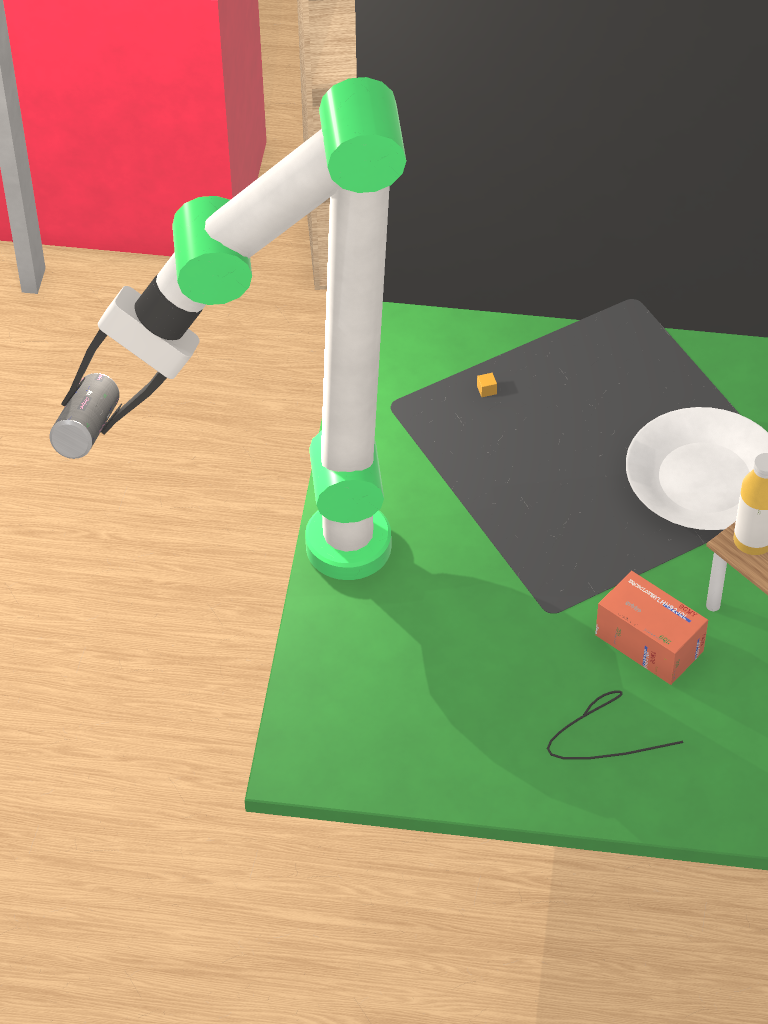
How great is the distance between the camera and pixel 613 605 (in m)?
3.21

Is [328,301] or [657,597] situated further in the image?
[657,597]

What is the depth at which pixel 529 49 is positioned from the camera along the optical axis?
351.6cm

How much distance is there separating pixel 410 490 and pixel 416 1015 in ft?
2.68

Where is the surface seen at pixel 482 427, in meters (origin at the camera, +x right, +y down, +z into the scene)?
(0.136, -0.117, 3.492)

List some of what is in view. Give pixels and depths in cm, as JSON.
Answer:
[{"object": "can", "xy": [84, 416], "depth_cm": 304.8}]

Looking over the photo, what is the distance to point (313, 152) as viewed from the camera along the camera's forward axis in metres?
2.80

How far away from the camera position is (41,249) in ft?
15.17

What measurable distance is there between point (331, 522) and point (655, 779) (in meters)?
0.54

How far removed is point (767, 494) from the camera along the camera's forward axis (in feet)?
10.18

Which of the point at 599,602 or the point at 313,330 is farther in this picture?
the point at 313,330

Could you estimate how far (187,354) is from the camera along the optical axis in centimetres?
300.4

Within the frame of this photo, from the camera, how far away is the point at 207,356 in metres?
4.53

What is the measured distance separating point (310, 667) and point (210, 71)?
4.779 feet

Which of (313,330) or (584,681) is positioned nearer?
(584,681)

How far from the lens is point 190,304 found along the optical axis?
116.71 inches

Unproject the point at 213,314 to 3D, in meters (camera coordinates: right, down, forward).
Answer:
(-0.311, -0.360, 4.598)

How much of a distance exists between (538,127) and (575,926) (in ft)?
3.90
